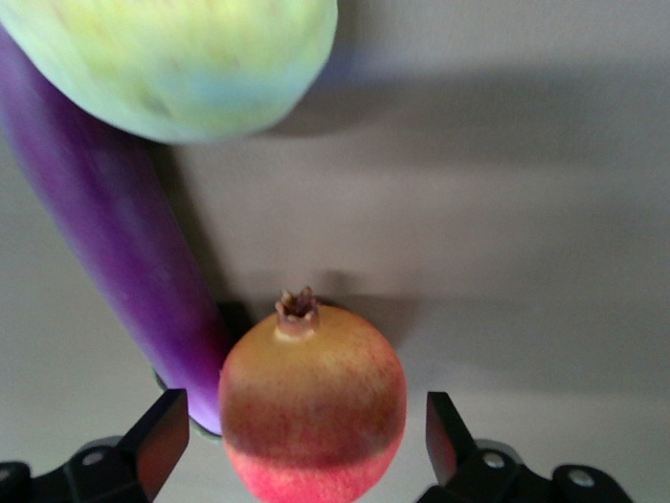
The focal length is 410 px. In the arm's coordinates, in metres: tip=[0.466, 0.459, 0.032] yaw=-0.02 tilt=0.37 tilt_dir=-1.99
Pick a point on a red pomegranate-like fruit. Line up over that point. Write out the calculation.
Red pomegranate-like fruit: pixel (312, 388)
Where the gripper would land: (311, 400)
Offset right in the picture ≈ 0.005 m
Offset up in the picture ≈ 0.027 m
Picture right, in the arm's axes = (cos(yaw), sin(yaw)) = (cos(-0.02), sin(-0.02)) = (1.000, -0.020)
Picture up, in the arm's axes = (-sin(yaw), cos(yaw)) = (0.020, 1.000)
Move = offset right * picture right + offset up * picture up = 0.005 * (1.000, -0.020) + 0.027 * (0.020, 1.000) = (0.006, 0.027) m
Goal = tip + move = (0.466, 0.459) + (0.006, 0.027) = (0.472, 0.486) m
Distance to move = sqrt(0.006^2 + 0.027^2) = 0.028 m
Lined up before moving (within 0.02 m)? 0.028 >= 0.02, so no
